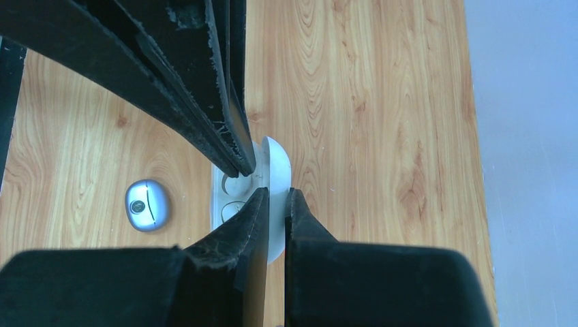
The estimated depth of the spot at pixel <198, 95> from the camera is 0.084 metres.
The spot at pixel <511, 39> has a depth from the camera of 0.492 metres.
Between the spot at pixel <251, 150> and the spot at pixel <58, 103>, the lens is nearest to the spot at pixel <251, 150>.
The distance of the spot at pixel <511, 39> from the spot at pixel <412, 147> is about 0.251 metres.
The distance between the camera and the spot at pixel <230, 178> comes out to 0.151 metres.
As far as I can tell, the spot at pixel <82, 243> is 0.343 metres from the camera.
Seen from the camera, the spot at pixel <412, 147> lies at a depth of 0.492 metres.
